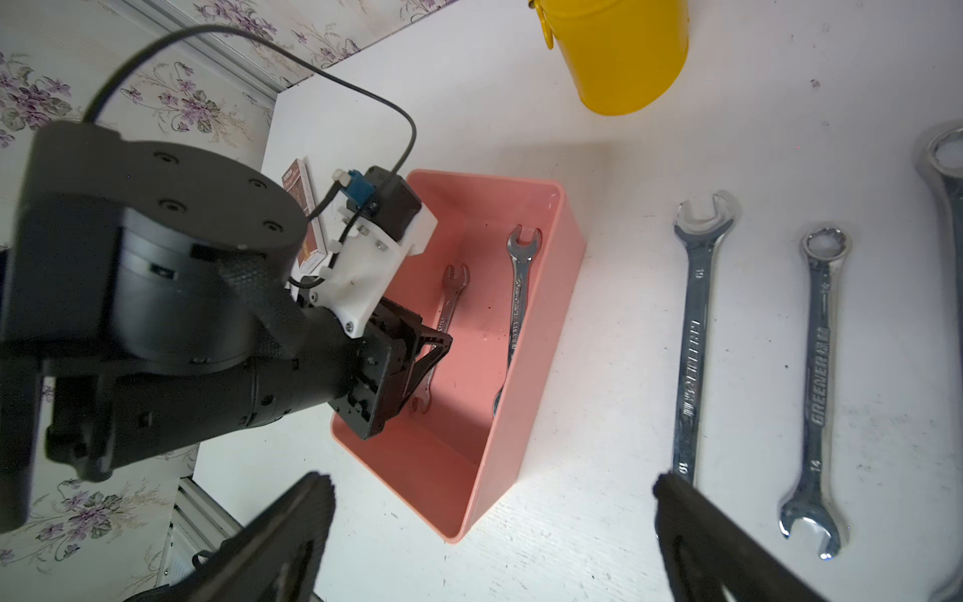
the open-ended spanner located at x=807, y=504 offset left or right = right by 18.6 cm
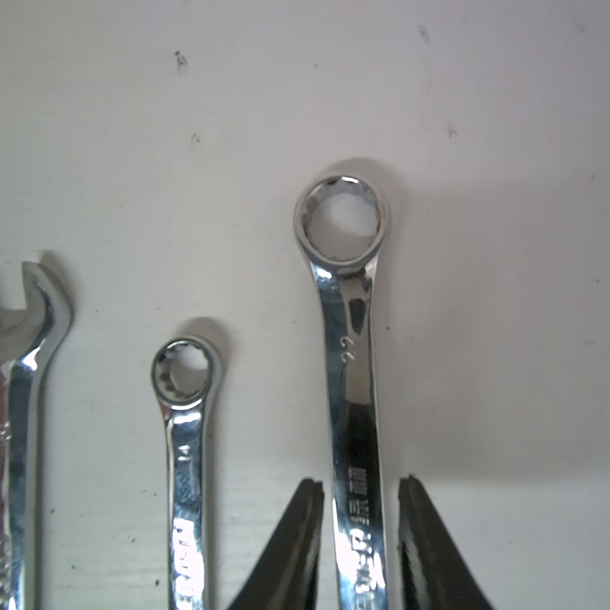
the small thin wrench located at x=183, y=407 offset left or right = left by 5.9 cm
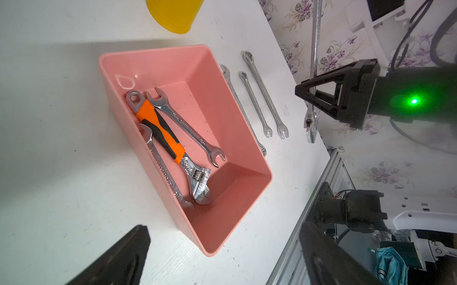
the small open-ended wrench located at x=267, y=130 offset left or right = right by 11.1 cm
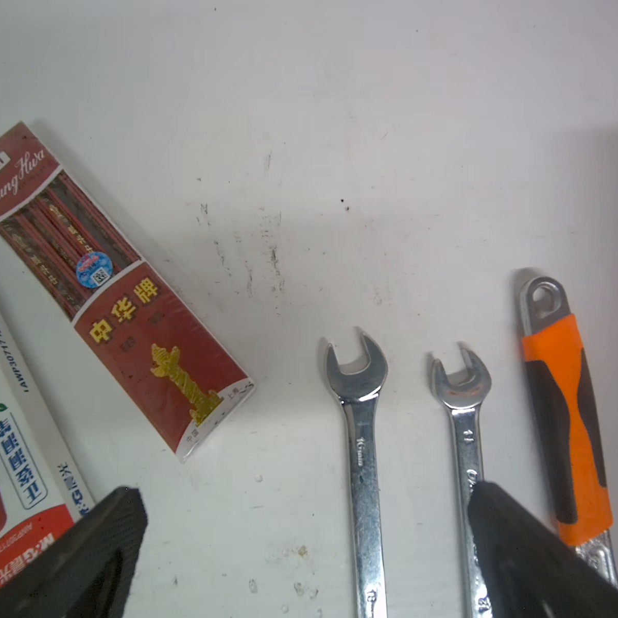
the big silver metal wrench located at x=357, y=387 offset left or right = right by 2.5 cm
